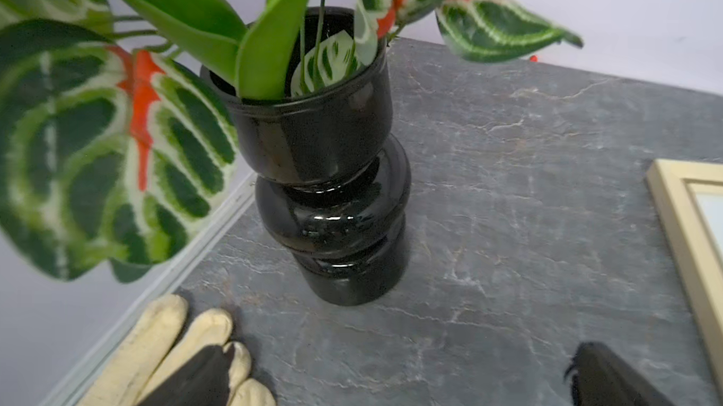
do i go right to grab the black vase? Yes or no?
No
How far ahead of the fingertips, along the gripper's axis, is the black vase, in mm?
Approx. 95 millimetres
